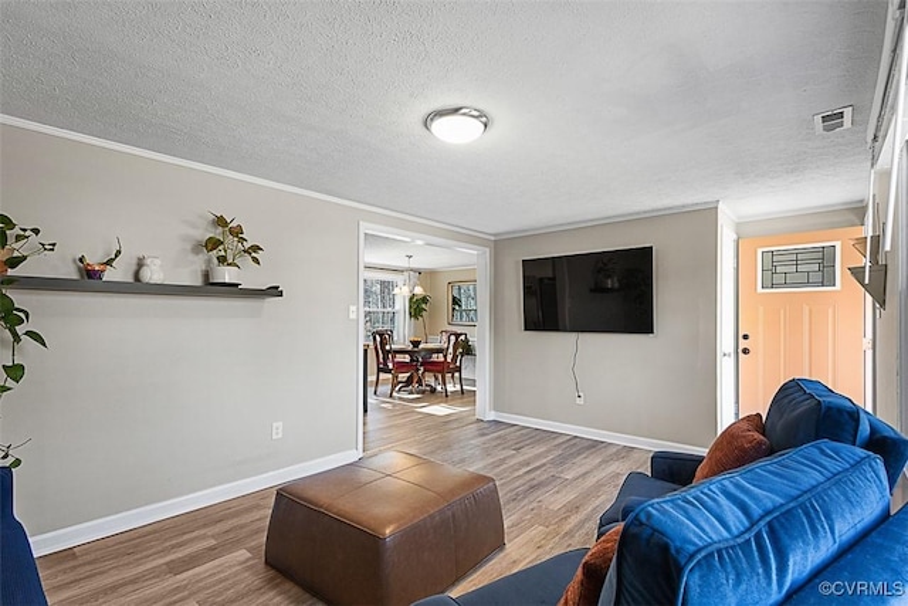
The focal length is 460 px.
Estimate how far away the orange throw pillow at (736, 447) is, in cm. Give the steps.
Opposite edges: (693, 478), (770, 448)
Physical span ≈ 29.6 cm
Apparent span = √((770 − 693)² + (478 − 448)²) = 83 px
Depth = focal length × physical span ÷ apparent span = 460 × 29.6 ÷ 83 = 164.0 cm
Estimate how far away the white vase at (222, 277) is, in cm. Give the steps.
Opposite edges: (208, 275), (239, 276)
Physical span ≈ 20.9 cm
Apparent span = √((239 − 208)² + (276 − 275)²) = 31 px
Depth = focal length × physical span ÷ apparent span = 460 × 20.9 ÷ 31 = 310.1 cm
